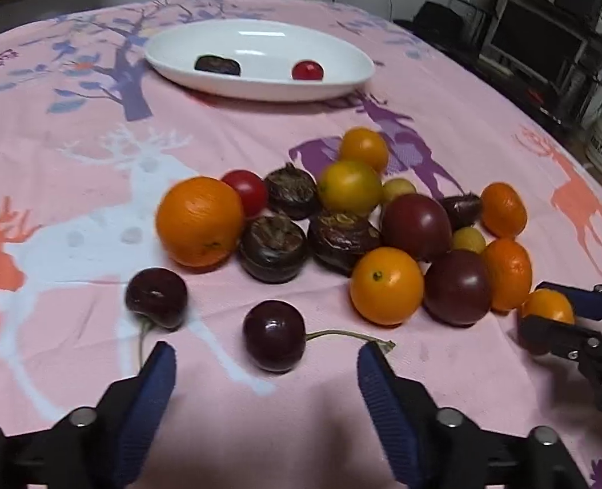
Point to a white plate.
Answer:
(344, 80)

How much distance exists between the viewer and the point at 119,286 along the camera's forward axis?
160 millimetres

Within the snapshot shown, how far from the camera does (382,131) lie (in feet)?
1.03

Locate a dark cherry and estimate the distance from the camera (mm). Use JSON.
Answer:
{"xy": [274, 335], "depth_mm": 138}

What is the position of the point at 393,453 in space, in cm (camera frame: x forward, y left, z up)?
(7.8, -2.5, -5.4)

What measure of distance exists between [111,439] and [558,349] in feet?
0.67

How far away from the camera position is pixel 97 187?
0.20 meters

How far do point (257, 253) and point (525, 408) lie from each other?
172 mm

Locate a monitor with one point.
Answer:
(532, 40)

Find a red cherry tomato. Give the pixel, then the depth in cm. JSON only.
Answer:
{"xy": [306, 69], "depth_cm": 31.7}

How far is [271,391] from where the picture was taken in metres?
0.14

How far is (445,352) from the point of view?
16.8 cm

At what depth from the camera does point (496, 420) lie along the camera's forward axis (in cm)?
14.6

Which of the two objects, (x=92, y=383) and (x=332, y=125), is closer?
(x=92, y=383)

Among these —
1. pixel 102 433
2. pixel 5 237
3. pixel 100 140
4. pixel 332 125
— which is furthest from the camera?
pixel 332 125

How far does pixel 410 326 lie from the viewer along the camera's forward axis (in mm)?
176

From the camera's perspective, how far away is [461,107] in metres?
0.41

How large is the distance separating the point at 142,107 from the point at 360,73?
0.23 meters

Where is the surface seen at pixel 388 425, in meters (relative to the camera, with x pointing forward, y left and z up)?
(0.085, -0.025, -0.048)

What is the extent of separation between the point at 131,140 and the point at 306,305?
0.19m

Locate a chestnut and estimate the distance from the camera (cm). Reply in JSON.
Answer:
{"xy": [216, 64], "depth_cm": 29.6}

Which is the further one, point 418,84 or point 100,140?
point 418,84
